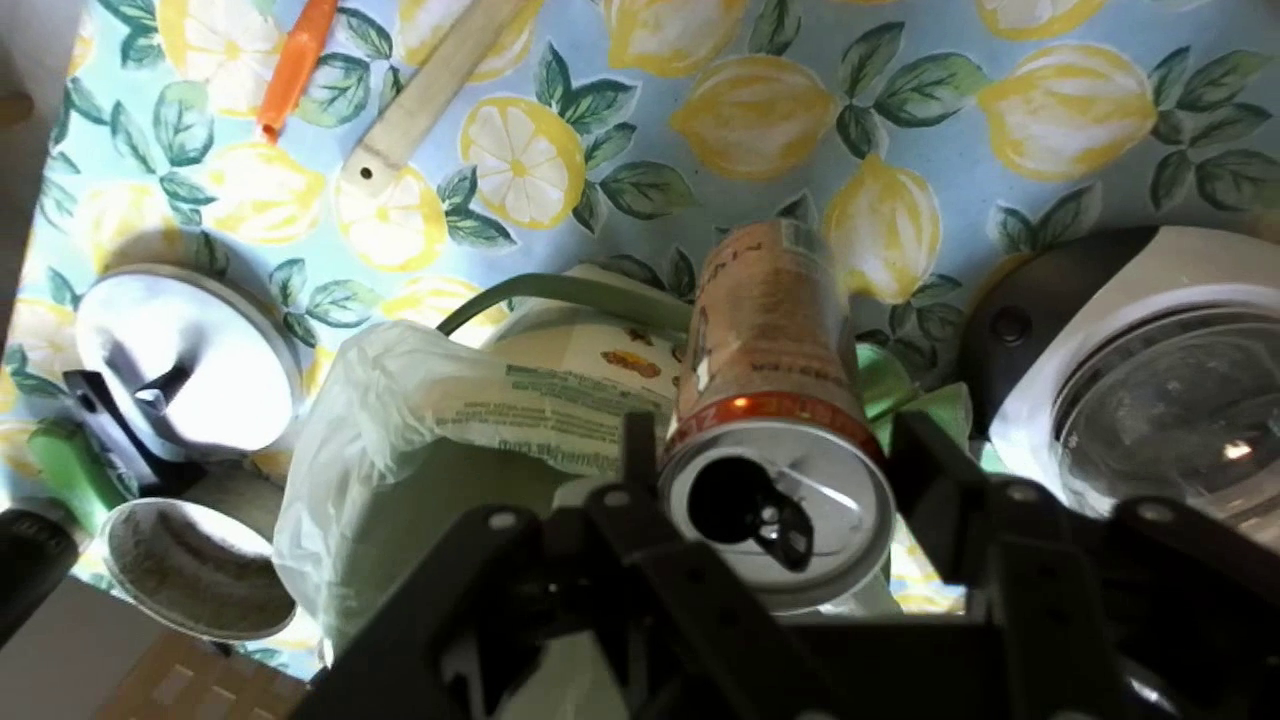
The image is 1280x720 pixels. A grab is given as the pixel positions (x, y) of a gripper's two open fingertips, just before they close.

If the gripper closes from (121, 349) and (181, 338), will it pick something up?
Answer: No

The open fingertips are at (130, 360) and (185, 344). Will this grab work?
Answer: No

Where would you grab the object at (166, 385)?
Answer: [[135, 347], [215, 411]]

